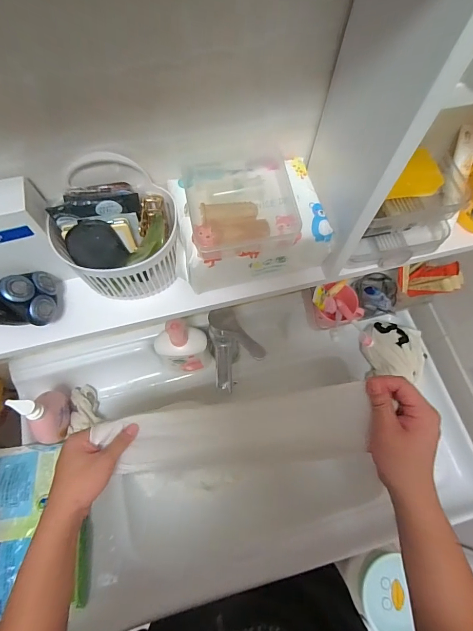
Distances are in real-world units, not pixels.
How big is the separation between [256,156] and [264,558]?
2.369ft

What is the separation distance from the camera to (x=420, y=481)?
1.197 ft

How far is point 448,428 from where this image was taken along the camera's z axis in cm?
67.1

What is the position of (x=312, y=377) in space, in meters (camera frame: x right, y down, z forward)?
(0.170, 0.139, 0.778)

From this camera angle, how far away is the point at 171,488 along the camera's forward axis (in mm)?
701

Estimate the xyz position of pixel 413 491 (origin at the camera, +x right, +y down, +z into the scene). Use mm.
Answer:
(186, 185, 366)

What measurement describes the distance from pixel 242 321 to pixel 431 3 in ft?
1.89

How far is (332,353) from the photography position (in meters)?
0.75

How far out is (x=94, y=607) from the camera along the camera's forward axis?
568mm

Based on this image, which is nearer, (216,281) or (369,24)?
(369,24)

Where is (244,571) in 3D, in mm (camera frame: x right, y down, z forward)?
(16, 496, 675)

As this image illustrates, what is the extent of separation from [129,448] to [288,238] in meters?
0.36

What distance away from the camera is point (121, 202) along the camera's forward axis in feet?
1.06

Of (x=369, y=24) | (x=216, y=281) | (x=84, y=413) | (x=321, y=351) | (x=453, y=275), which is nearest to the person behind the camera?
(x=369, y=24)

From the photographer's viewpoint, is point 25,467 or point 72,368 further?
point 72,368

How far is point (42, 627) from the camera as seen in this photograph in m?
0.36

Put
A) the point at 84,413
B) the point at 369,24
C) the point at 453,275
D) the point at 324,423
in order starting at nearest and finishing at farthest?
1. the point at 369,24
2. the point at 324,423
3. the point at 453,275
4. the point at 84,413

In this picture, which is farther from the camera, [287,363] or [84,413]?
[287,363]

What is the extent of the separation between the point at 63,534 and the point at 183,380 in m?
0.35

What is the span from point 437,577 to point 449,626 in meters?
0.04

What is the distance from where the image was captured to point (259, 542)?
2.292ft

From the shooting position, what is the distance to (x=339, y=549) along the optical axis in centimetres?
65.9

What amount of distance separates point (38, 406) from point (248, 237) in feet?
1.45
